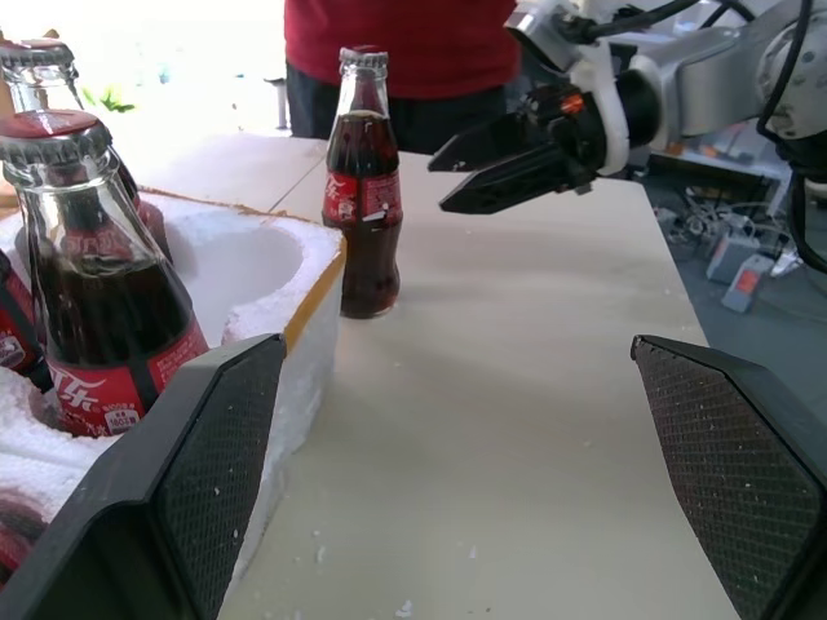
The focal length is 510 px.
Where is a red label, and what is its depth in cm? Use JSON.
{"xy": [380, 200], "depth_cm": 33.1}
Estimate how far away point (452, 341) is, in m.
0.360
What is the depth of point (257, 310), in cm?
21.7
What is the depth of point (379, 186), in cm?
32.7
